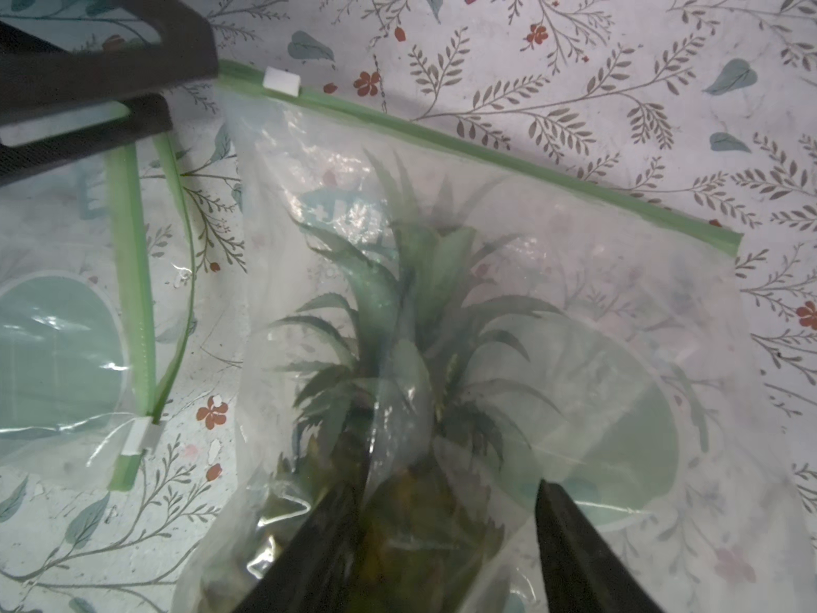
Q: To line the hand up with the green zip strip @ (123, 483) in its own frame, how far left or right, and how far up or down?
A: left by 14.0 centimetres, down by 4.3 centimetres
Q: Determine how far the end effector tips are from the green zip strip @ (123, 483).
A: 15.2 centimetres
